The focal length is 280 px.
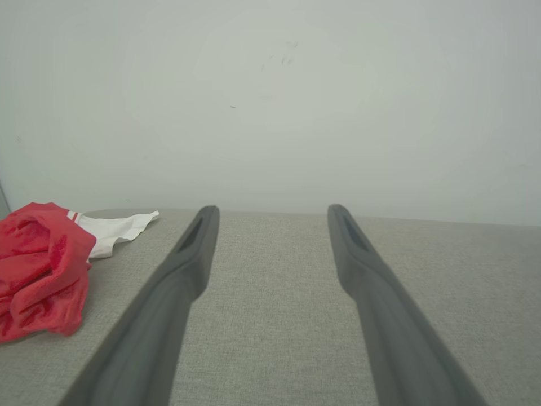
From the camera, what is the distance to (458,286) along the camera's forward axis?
1.022ft

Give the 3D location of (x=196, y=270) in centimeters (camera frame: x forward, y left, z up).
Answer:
(8.1, 2.1, -1.9)

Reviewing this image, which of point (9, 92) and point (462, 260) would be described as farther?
point (9, 92)

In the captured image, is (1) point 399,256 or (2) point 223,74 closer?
(1) point 399,256

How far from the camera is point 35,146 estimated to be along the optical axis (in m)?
0.650

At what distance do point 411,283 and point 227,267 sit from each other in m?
0.219

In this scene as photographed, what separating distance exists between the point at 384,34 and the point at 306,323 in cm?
52.6

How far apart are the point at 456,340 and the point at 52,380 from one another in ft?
1.147

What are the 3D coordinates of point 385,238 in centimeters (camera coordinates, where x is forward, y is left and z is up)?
(40.9, -17.4, -5.4)

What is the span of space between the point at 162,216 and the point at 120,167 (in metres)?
0.265

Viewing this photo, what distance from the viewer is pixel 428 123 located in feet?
1.831

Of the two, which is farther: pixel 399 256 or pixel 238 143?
pixel 238 143

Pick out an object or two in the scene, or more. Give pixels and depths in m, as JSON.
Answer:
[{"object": "garment", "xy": [8, 276], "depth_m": 0.248}]

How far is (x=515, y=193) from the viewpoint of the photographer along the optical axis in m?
0.606

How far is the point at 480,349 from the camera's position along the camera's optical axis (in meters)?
0.239

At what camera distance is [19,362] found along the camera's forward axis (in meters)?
0.234

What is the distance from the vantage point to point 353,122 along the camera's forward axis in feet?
1.866

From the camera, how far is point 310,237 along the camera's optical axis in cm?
41.3
